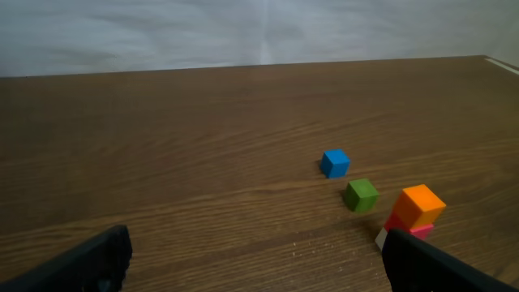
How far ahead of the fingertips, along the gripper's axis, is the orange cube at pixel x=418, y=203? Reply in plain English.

The axial distance from the jaws to the orange cube at pixel x=418, y=203 is 4.8 inches.

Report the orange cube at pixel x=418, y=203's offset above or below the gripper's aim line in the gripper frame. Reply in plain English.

For the arm to point straight at the orange cube at pixel x=418, y=203, its up/down shift in the end effector's frame is 2.9 inches down.

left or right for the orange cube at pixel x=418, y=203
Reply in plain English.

To reach the orange cube at pixel x=418, y=203, the hand has to go right.

